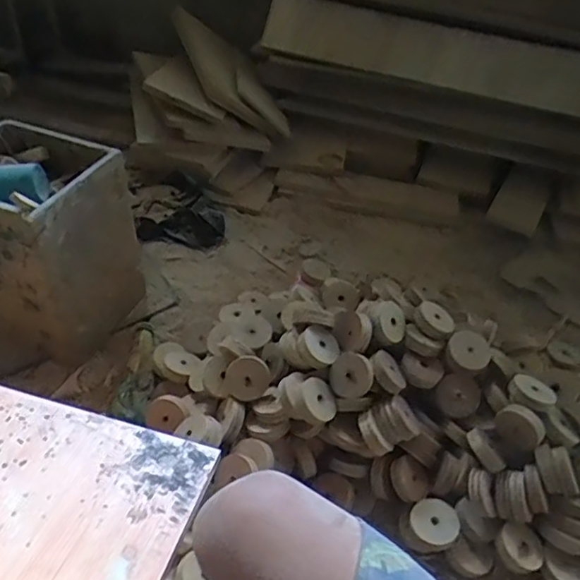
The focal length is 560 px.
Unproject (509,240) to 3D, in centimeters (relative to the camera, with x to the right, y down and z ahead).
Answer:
(52.6, -11.7, 134.7)

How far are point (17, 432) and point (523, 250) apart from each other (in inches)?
46.31

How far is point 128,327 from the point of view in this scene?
1008 millimetres

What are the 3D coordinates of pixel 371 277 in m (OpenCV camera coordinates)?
(0.179, -0.027, 1.233)

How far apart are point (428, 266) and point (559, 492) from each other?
0.656 metres

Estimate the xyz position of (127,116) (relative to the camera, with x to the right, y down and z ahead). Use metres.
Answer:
(-0.496, -0.530, 1.714)

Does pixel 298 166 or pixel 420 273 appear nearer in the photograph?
pixel 420 273

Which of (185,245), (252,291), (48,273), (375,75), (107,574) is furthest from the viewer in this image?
(375,75)

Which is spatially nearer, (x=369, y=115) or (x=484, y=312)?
(x=484, y=312)

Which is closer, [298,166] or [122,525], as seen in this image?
[122,525]

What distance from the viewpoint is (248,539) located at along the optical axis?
1.330 ft

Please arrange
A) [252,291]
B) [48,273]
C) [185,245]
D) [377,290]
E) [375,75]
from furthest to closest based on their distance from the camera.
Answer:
[375,75]
[185,245]
[252,291]
[377,290]
[48,273]

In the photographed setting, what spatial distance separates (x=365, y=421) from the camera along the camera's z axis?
2.529ft

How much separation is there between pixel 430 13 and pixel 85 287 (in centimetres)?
122.3

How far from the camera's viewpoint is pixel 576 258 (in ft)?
4.415

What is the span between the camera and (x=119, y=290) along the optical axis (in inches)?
38.00

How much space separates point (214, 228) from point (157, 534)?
0.909m

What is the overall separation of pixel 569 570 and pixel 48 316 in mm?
823

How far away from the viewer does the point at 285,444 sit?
81.9 centimetres

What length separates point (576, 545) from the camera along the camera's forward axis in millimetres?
744

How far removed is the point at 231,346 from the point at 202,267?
398 millimetres

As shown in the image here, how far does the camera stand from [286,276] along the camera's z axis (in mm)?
1220

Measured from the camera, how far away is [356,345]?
0.827m
